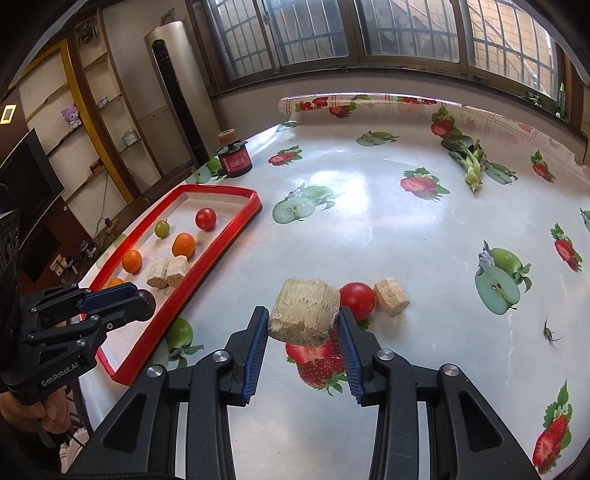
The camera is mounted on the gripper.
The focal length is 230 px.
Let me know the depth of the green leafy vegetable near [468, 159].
28.1 centimeters
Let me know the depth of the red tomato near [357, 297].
16.8 centimeters
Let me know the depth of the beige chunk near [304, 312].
10.6 centimeters
